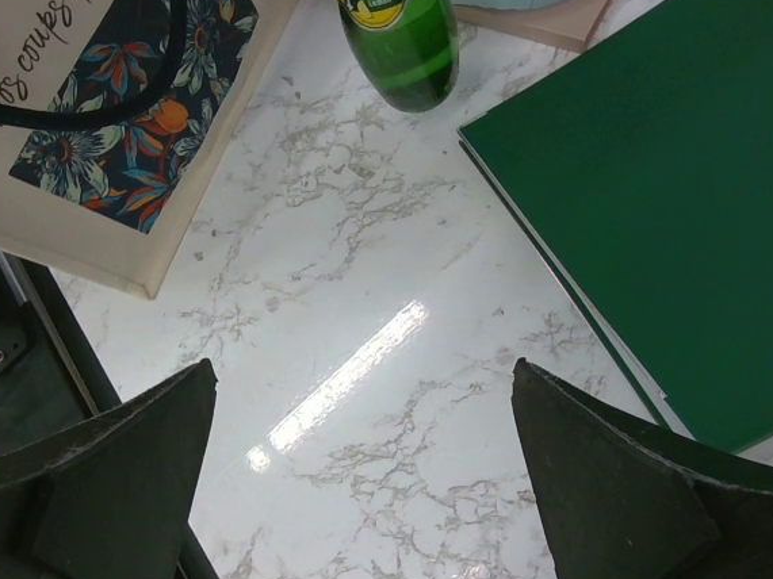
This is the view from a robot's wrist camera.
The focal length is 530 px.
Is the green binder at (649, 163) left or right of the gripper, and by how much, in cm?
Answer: 18.3 centimetres right.
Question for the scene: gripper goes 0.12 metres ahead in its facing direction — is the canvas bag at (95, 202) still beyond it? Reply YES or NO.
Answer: YES
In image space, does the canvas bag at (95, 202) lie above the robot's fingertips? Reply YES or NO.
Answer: YES.
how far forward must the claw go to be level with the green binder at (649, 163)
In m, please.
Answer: Close to 0.206 metres.
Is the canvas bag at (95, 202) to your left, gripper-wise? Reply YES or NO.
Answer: YES
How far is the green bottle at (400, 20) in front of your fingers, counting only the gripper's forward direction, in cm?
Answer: It's 24.5 centimetres.
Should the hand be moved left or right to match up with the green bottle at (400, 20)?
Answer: Confirmed: right.
